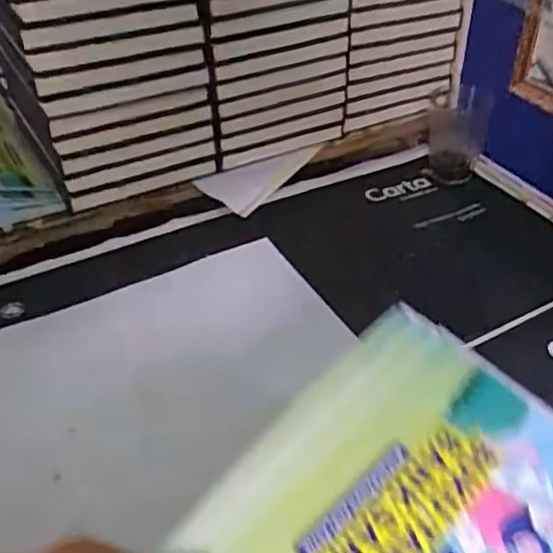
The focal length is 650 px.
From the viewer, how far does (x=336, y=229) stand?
69.4 cm

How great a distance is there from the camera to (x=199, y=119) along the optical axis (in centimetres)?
66.8

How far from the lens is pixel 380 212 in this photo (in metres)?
0.716

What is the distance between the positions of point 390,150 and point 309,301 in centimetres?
31.0

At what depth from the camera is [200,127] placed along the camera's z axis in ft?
2.201

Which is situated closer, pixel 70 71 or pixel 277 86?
pixel 70 71

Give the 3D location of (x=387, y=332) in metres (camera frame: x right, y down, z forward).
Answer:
(0.048, 0.024, 0.275)

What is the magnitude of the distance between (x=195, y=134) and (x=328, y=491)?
1.627ft

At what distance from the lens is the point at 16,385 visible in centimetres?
57.9

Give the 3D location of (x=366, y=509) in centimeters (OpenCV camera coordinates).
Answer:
(3.3, 8.5, 23.1)

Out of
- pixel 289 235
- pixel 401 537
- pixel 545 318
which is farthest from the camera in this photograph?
pixel 289 235

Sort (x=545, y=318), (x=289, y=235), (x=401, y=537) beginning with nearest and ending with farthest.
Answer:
(x=401, y=537) < (x=545, y=318) < (x=289, y=235)

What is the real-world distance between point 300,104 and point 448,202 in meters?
0.198

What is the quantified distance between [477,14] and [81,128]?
1.612ft

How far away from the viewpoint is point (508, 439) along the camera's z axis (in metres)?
0.238

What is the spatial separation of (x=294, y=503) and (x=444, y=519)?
56 millimetres

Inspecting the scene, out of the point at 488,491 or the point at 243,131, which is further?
the point at 243,131

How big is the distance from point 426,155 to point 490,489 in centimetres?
65.7

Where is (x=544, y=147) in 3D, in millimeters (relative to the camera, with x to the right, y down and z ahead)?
(303, -146, 721)

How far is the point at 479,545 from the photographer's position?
0.714ft

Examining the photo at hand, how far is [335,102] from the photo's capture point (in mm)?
750

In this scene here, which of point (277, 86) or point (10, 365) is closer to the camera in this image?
point (10, 365)

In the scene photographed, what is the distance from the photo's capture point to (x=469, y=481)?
231 millimetres
